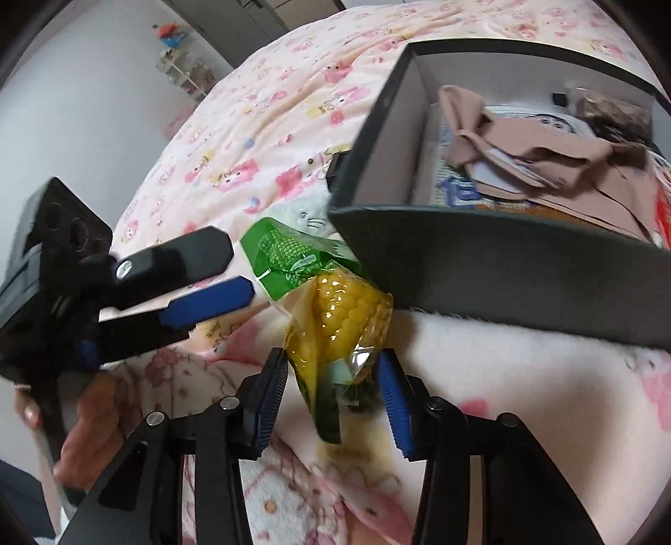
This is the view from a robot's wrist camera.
| the spot at [209, 315] depth estimate (inches) | 5 |
| which nearer the spot at [336, 66] vs the black box at [482, 259] | black box at [482, 259] |
| the spot at [457, 267] camera range (inches) | 4 |
| more remote of the spot at [185, 165] and the spot at [407, 173] | spot at [185, 165] |
